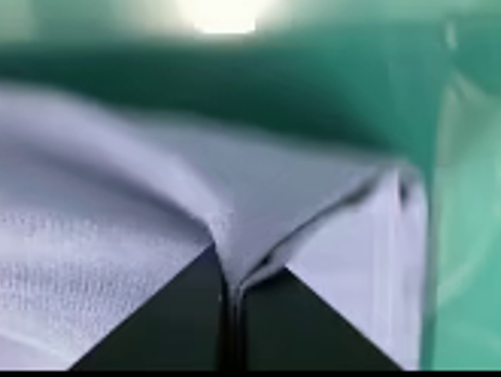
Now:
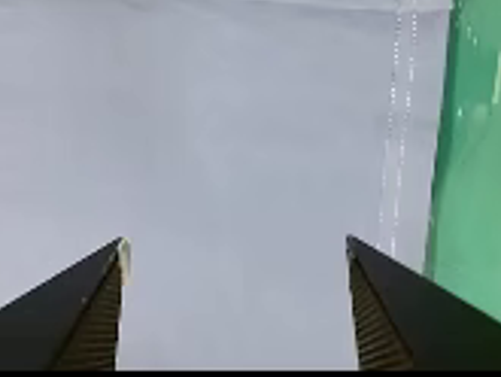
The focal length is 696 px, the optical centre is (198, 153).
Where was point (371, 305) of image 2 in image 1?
on the gripper
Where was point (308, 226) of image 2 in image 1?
out of view
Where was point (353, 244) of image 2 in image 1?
on the gripper
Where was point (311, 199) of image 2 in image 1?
out of view
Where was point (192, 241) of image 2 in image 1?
out of view
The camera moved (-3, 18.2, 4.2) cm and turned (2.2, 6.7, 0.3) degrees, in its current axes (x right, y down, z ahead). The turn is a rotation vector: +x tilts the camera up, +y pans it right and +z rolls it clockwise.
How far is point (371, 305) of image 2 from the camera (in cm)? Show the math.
Same point in image 1: it moves with the camera, so can't triangulate
Depth by eye ~ 14.2 cm
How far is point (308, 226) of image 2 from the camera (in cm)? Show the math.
Same point in image 1: out of view, so can't triangulate
Depth by eye ~ 33.3 cm
